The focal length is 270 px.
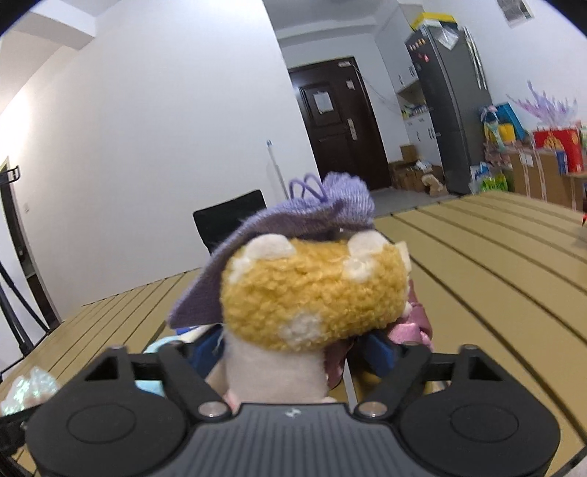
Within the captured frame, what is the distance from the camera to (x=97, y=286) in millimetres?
1902

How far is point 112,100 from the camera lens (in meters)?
1.407

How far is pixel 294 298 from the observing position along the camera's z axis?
0.104 meters

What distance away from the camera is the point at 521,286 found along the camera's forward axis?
0.614 ft

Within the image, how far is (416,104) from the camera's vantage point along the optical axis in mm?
3140

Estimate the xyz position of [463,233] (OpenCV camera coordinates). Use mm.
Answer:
(240, -47, 335)

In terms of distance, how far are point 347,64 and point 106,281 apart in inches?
164.37

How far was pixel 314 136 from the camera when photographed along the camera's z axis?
362.7 centimetres

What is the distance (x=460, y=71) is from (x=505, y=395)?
2921 mm

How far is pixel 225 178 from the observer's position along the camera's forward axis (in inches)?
65.04

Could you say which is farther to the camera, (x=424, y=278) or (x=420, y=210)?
(x=420, y=210)

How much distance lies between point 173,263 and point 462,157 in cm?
267.6

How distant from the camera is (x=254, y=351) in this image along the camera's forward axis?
0.113 metres

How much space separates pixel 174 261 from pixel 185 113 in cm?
104.7

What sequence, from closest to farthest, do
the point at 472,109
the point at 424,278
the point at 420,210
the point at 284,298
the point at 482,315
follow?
the point at 284,298, the point at 482,315, the point at 424,278, the point at 420,210, the point at 472,109

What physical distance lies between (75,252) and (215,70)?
186.4cm

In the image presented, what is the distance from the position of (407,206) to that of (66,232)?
331.1 cm

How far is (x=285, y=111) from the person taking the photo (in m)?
1.515

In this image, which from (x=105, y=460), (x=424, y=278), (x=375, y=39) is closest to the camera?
(x=105, y=460)

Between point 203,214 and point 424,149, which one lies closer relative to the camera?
point 203,214

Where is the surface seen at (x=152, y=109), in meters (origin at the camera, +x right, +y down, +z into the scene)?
(-0.994, -1.085, 1.468)

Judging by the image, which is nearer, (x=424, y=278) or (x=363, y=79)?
(x=424, y=278)

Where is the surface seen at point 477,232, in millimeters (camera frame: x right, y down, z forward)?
(258, -48, 324)
